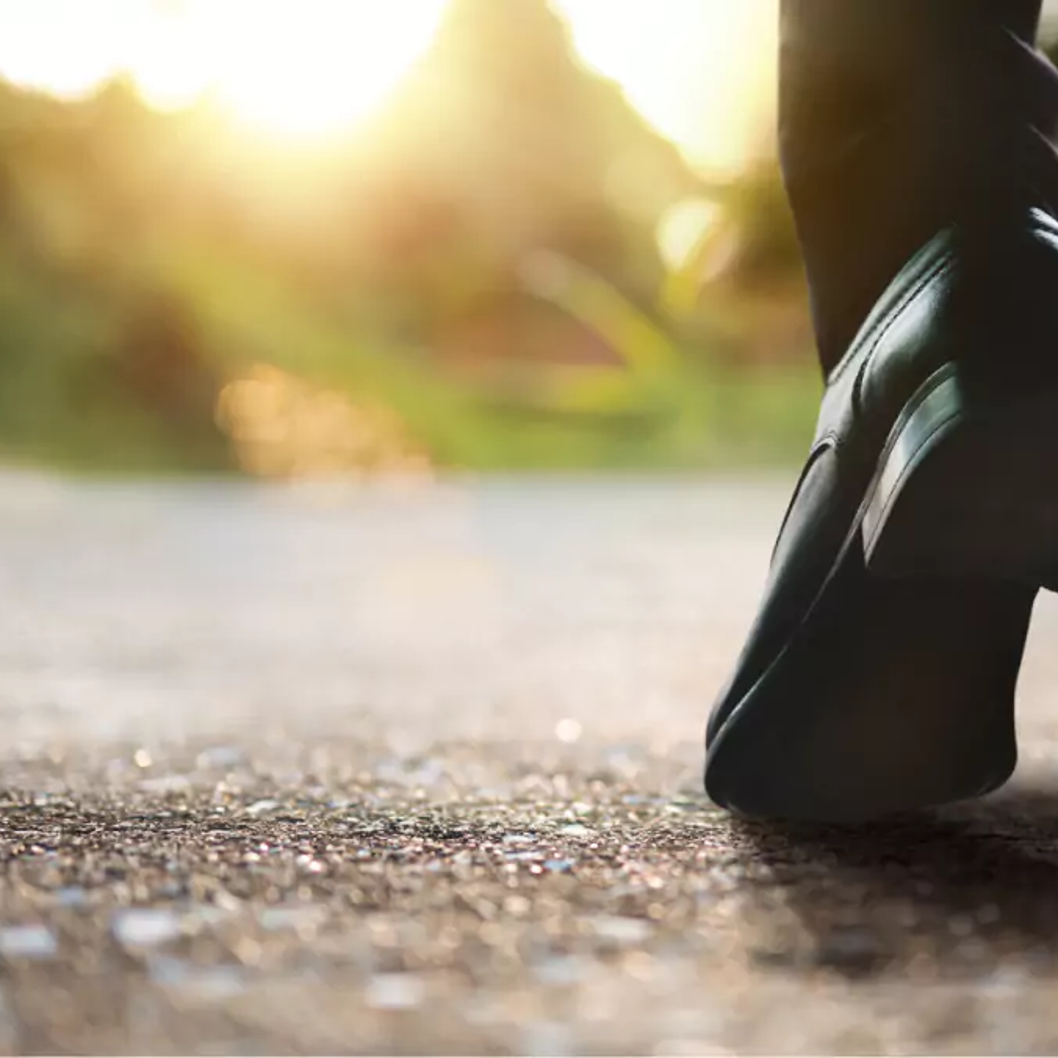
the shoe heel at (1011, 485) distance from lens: 77 centimeters
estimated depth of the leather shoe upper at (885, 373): 82 centimeters
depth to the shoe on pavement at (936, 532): 78 centimeters
